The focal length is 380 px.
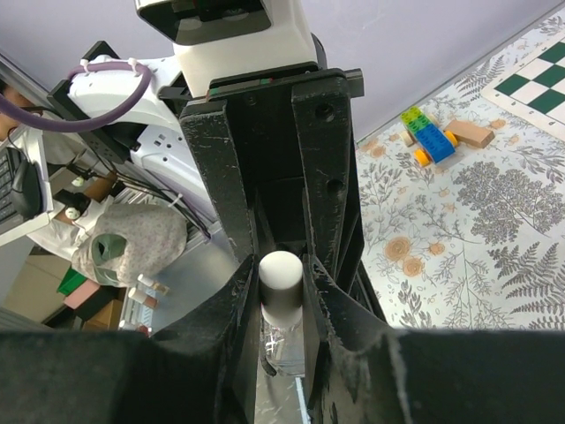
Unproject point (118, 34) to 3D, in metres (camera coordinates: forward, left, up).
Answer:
(0.642, 0.276, 0.300)

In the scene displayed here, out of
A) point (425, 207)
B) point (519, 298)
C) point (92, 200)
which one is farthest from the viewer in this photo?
point (92, 200)

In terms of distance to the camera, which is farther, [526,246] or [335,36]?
[335,36]

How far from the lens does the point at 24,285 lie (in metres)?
2.707

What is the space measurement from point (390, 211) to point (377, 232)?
0.133 feet

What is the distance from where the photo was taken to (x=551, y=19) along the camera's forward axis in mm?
619

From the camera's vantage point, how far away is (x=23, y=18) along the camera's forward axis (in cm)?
61.2

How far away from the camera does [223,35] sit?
155 millimetres

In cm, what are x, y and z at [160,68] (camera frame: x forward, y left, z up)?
(34.1, 10.9, 12.8)

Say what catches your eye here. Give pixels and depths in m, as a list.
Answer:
- cap [281,276]: 0.126 m

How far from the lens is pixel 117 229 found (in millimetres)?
833

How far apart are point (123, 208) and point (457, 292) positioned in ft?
2.357

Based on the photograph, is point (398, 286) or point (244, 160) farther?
point (398, 286)

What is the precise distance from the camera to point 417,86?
30.23 inches

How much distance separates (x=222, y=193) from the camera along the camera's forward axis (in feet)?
0.555

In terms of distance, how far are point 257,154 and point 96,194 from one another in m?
1.371

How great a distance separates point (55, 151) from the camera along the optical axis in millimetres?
746

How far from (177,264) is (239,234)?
767mm
